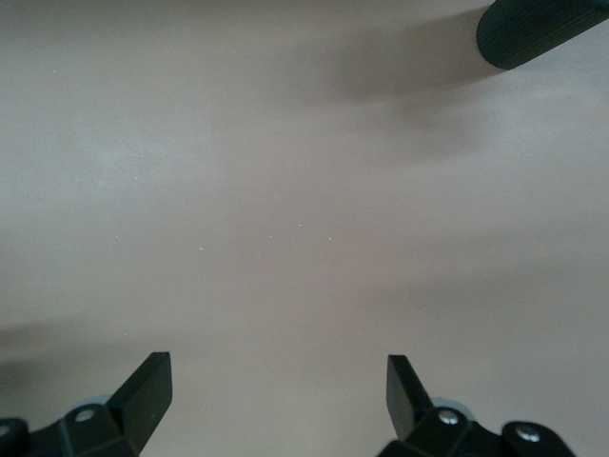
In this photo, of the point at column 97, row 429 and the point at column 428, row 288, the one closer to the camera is the point at column 97, row 429.
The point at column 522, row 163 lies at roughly 54.9 cm from the camera.
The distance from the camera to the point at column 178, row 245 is 56.6 cm.
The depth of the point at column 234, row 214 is 56.0 cm.
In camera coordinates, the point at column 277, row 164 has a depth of 55.0 cm.
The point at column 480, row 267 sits 57.1 cm from the camera.
